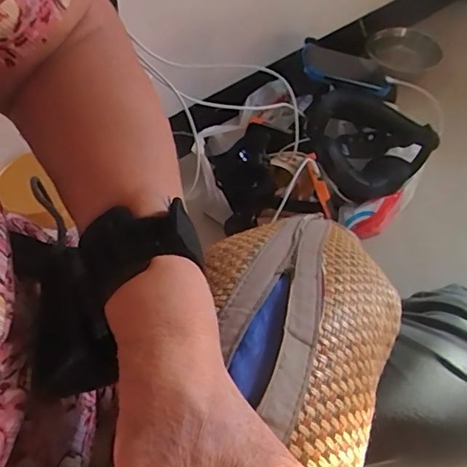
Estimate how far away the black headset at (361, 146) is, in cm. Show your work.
Edges: (314, 99), (402, 186)
True size ≈ 19.9 cm
Size in the image = √((402 − 314)² + (186 − 99)²) = 124 px
Focal length ≈ 490 px
Distance from the camera = focal length × true size ÷ size in the image = 490 × 19.9 ÷ 124 = 78.6 cm
